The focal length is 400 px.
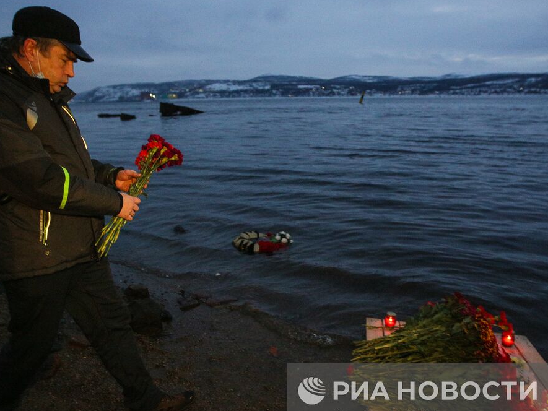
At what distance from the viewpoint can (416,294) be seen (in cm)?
712

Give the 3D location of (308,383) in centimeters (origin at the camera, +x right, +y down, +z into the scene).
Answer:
(41, 206, 459)

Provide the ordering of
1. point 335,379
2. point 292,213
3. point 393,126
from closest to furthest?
1. point 335,379
2. point 292,213
3. point 393,126

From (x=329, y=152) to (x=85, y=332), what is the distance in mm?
23548

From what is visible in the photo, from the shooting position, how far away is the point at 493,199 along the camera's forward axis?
13.6 m

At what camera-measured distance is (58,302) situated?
2.96m

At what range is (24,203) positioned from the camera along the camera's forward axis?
2.71 metres

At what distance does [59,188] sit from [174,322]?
3.87 m

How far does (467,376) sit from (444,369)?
0.63 feet

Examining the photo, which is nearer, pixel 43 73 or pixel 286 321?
pixel 43 73

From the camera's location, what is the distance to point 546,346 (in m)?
5.68

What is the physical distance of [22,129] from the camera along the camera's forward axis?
2.54 metres

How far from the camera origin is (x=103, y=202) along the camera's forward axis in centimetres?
276

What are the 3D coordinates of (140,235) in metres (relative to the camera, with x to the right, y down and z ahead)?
(-3.61, 0.83, 11.00)

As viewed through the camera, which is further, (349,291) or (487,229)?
(487,229)

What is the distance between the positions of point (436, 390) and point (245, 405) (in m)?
1.95

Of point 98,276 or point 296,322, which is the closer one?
point 98,276

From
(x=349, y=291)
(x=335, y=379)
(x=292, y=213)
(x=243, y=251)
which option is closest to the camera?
(x=335, y=379)

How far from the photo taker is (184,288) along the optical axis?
24.4 ft

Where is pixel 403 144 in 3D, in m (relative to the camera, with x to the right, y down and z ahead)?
(9.58, -4.48, 29.27)

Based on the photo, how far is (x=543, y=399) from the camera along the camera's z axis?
352 cm

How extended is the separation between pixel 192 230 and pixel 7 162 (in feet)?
28.8

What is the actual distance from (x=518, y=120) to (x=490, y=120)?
11.3 ft
